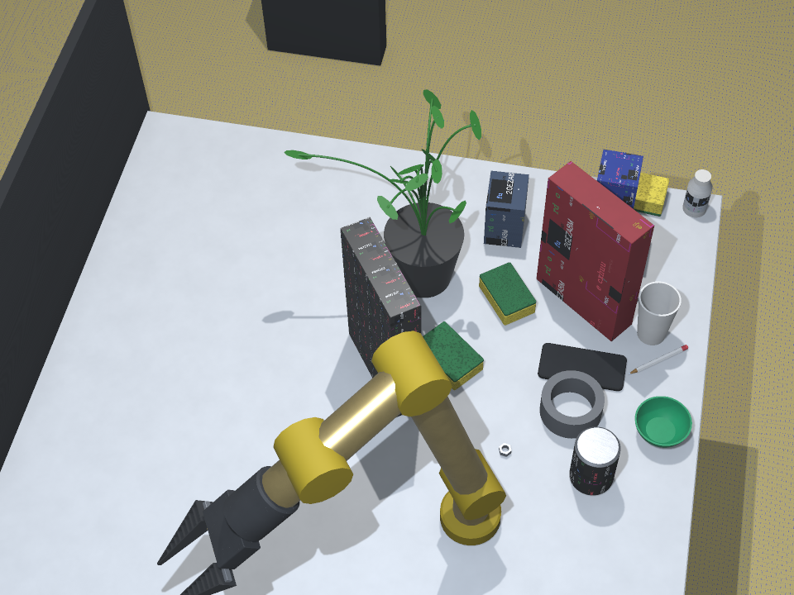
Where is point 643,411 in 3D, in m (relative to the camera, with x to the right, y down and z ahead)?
(0.423, 0.195, 2.366)

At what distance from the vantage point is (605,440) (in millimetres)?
2235

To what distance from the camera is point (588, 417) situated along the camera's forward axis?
2.329 meters

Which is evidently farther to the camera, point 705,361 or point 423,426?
point 705,361

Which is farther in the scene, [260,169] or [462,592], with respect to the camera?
[260,169]

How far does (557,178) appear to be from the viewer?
90.66 inches

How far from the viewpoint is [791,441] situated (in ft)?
10.665

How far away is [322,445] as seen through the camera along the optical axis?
1760 mm

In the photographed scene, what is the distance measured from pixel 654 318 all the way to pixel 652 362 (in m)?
0.097

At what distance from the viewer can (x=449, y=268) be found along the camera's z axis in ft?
8.072

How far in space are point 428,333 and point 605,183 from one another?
1.333 ft

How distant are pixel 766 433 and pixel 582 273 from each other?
1.084 m

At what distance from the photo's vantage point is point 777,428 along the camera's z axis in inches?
128.78

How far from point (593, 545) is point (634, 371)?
1.117 ft

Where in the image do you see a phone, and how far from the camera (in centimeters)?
(585,363), 243.6 centimeters

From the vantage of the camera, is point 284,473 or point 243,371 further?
point 243,371

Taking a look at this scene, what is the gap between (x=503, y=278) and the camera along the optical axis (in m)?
2.506

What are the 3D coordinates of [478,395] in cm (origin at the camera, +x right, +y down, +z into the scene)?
(14.2, 17.1, 241.2)
